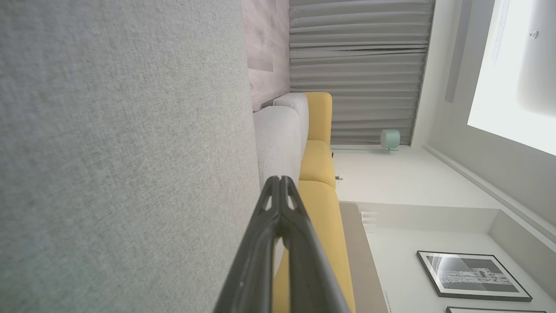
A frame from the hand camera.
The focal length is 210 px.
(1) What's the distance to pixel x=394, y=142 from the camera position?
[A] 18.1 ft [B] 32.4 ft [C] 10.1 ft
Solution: C
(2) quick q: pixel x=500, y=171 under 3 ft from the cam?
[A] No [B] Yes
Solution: A
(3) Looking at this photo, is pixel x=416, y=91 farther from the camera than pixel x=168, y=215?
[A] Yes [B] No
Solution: A
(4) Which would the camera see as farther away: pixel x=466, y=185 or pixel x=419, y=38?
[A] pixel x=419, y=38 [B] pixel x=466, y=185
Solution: A
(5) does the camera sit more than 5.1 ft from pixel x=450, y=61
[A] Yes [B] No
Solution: A
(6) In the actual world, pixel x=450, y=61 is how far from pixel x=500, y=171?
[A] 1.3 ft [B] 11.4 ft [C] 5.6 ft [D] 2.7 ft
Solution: C
